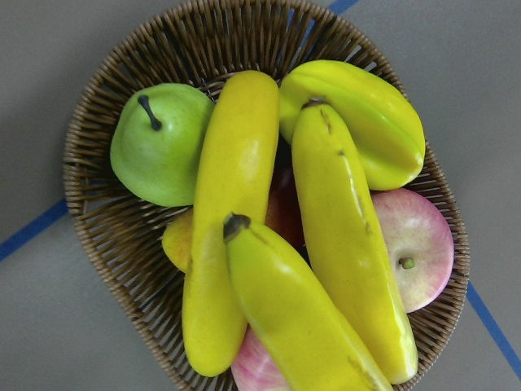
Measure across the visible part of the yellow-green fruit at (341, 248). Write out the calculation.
Real span: about 3.6 cm
Opposite edges: (309, 258), (381, 236)
Span in the image = sqrt((381 - 309)^2 + (258 - 236)^2) = 75 px
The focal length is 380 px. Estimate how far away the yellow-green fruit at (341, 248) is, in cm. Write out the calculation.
Distance from the camera = focal length * real span / span in the image = 380 * 3.6 / 75 = 18.2 cm
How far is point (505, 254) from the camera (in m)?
0.318
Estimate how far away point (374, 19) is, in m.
0.275
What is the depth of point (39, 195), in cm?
25.5
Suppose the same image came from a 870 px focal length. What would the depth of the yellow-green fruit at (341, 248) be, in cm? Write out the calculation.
Distance from the camera = focal length * real span / span in the image = 870 * 3.6 / 75 = 41.8 cm
